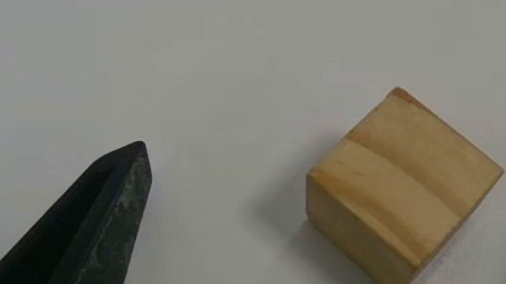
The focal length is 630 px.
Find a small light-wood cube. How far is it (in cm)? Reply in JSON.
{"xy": [404, 178], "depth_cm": 11.1}
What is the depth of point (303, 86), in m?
0.147
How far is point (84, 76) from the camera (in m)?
0.146
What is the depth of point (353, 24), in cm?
15.3
